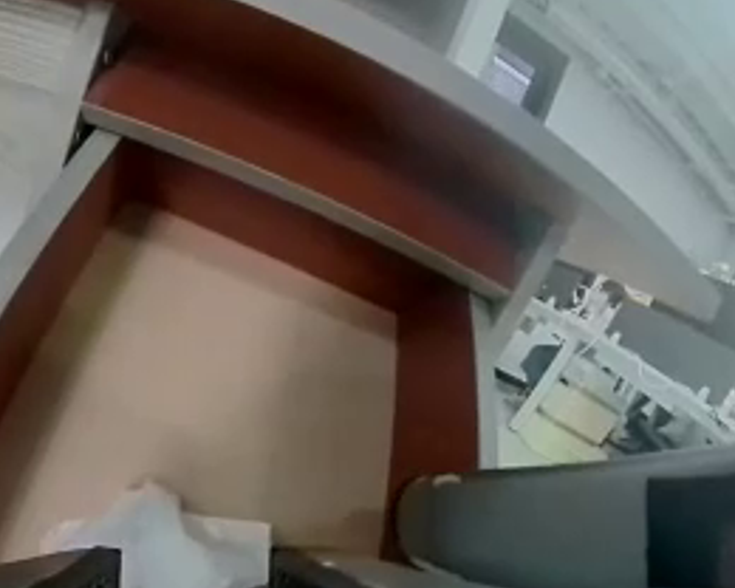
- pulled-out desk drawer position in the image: x=224, y=351
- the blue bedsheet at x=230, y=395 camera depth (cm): Blue bedsheet not found.
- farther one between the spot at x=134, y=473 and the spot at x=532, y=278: spot at x=532, y=278
